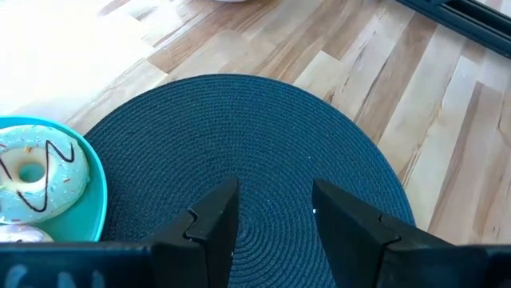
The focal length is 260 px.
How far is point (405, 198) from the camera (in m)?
0.300
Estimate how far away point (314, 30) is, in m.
0.404
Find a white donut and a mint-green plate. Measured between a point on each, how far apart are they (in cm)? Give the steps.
White donut: at (40, 150), depth ~ 22.7 cm
Mint-green plate: at (75, 226), depth ~ 23.4 cm
Gap across the image ~ 7.4 cm
Depth gap = 23.4 - 22.7 = 0.7 cm
Total distance = sqrt(gap across the image**2 + depth gap**2) = sqrt(7.4**2 + 0.7**2) = 7.4 cm
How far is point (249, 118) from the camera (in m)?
0.317
